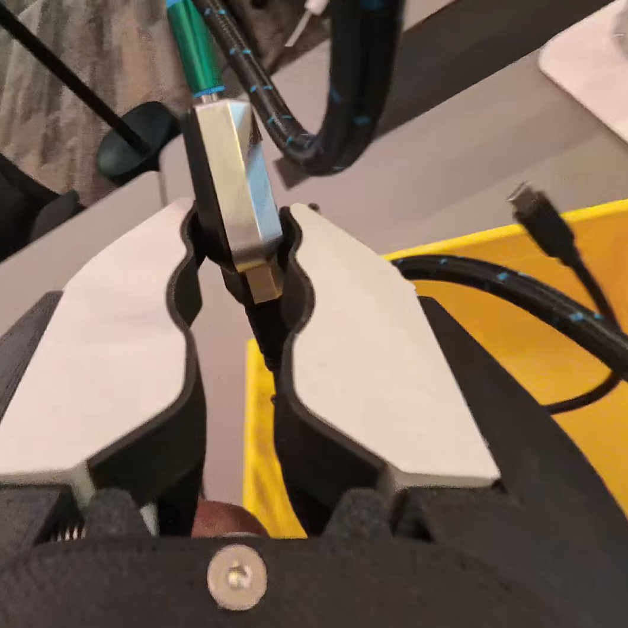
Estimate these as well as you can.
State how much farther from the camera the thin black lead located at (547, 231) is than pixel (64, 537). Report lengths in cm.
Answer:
12.6 cm.
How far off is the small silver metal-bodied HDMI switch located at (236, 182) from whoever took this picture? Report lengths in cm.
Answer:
10.1 cm.
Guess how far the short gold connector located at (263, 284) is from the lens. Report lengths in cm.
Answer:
11.5 cm.
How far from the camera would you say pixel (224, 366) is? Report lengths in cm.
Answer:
42.6 cm.
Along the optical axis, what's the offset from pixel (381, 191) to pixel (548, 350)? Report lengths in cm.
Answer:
-9.6 cm.
